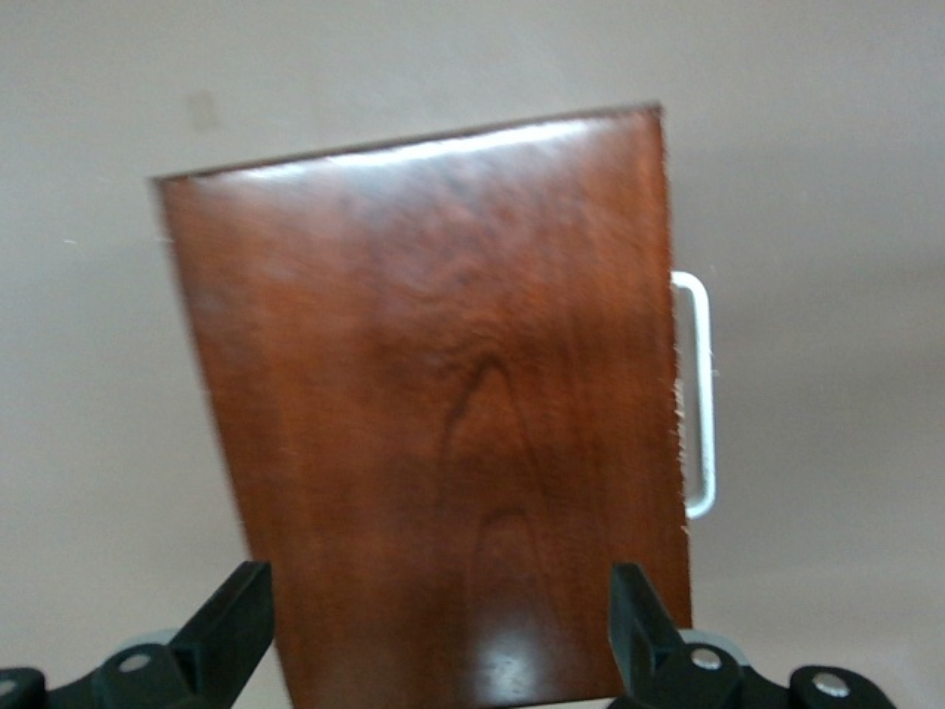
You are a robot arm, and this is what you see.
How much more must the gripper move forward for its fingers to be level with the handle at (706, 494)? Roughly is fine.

Roughly 15 inches

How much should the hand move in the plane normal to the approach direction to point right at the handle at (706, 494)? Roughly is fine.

9 inches to the right and 4 inches down

